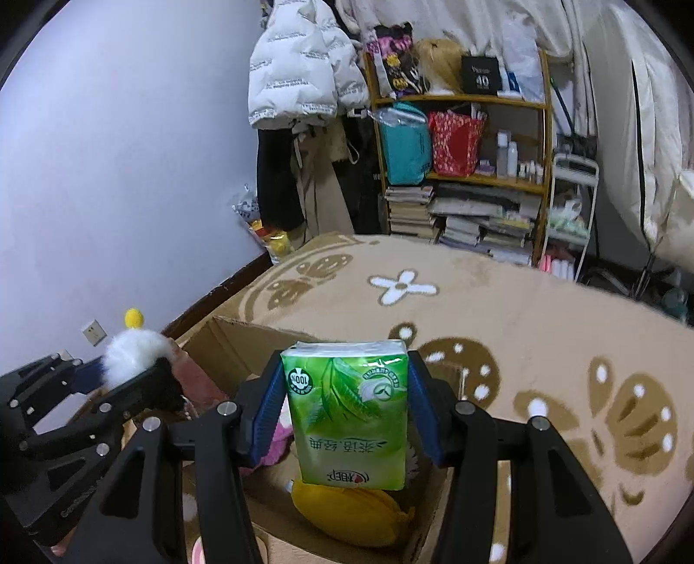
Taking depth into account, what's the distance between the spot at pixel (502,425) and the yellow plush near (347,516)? 0.114 m
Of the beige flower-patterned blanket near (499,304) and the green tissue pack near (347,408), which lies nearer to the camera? The green tissue pack
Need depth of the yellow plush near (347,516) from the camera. 0.115 m
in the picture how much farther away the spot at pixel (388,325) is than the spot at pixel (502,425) 0.285 m
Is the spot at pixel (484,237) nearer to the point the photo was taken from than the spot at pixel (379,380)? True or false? False
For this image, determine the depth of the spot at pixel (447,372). 0.172 m
